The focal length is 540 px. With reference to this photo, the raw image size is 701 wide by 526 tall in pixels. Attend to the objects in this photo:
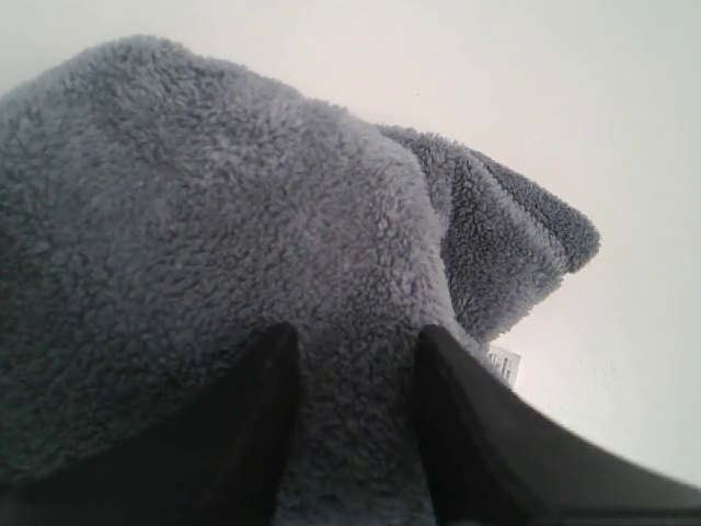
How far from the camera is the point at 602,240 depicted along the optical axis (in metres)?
0.226

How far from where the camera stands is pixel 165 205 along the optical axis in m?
0.125

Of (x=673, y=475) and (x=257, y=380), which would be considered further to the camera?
(x=257, y=380)

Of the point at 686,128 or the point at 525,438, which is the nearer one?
the point at 525,438

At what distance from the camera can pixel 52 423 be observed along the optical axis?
113mm

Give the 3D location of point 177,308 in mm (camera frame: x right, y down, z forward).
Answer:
(-37, 15, 118)

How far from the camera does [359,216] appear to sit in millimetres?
128

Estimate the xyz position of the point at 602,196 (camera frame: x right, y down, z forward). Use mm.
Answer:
(107, -19, 230)

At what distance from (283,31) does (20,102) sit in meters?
0.126

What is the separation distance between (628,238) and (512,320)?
7.6cm

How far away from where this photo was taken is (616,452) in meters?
0.069

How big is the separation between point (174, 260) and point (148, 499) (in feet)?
0.201

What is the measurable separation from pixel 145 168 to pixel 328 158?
1.70 inches

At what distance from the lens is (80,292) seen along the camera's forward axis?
0.384 ft

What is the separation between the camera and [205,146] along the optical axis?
129 millimetres

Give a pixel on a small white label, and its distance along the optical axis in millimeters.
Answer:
(504, 365), 96 millimeters

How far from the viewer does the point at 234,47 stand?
22.6cm

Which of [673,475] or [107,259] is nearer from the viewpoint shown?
[673,475]
